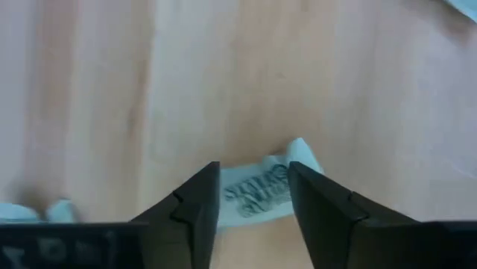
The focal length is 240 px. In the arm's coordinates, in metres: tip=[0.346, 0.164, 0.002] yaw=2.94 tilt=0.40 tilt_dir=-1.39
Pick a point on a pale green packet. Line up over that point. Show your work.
Pale green packet: at (256, 199)
Where the gripper would land: (260, 173)
Offset right in the picture ≈ -0.003 m
Offset up in the picture ≈ -0.012 m
Picture right, in the arm's axes = (cos(yaw), sin(yaw)) = (cos(2.94), sin(2.94)) = (-0.980, 0.200)
Picture up, in the arm's axes = (-sin(yaw), cos(yaw)) = (-0.200, -0.980)
Move = offset right × picture right + offset up × picture up = -0.003 × (-0.980, 0.200) + (-0.012) × (-0.200, -0.980) = (0.005, 0.011) m
New position = tip + move = (0.346, 0.164) + (0.005, 0.011) = (0.351, 0.175) m
Distance to move = √(0.005² + 0.011²) = 0.012 m
Lined up before moving (within 0.02 m)? 0.012 < 0.02, so yes
